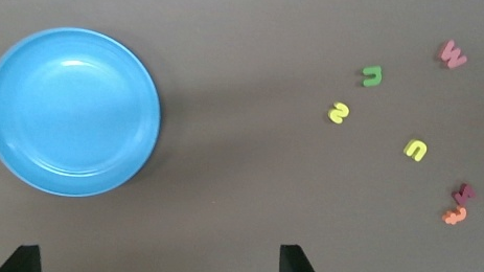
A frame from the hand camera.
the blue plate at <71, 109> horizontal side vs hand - Left.
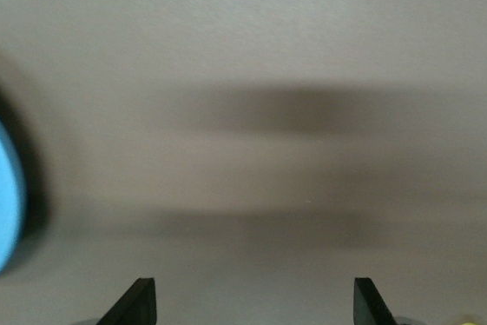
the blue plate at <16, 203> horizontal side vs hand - Left.
